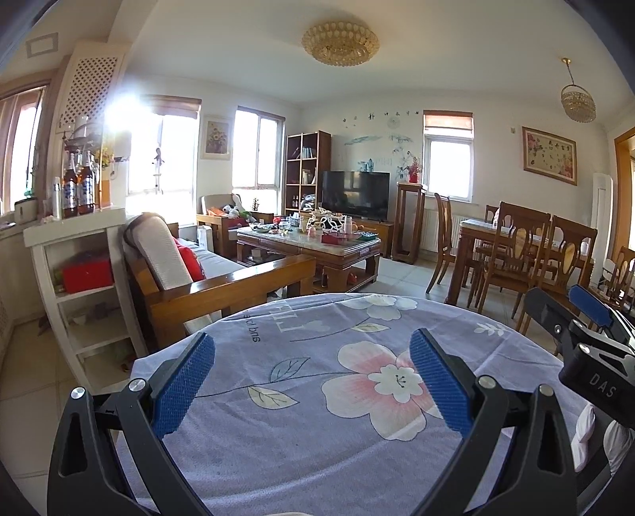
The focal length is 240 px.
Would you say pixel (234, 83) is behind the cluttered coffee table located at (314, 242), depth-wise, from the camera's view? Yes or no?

Yes

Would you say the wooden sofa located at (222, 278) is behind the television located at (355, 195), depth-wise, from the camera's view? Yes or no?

No

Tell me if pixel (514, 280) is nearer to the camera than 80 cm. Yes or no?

No

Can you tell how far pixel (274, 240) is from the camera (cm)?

219.9 cm

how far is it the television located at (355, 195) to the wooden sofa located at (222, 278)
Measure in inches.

124.9 in

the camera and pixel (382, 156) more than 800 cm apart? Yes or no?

No

